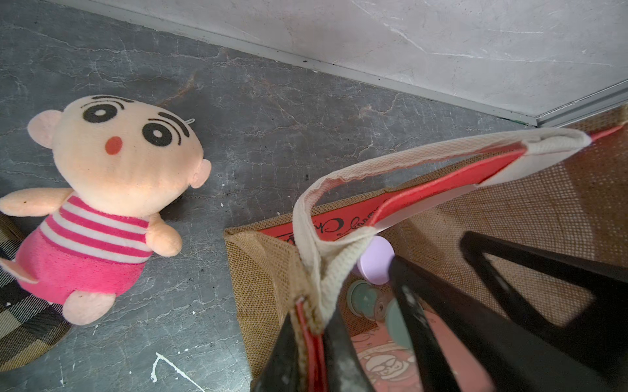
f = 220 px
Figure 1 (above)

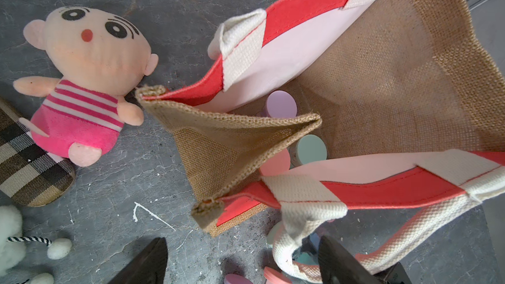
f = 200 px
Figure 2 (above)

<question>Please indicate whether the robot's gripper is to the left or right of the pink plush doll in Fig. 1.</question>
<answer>Right</answer>
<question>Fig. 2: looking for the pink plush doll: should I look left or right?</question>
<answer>Left</answer>
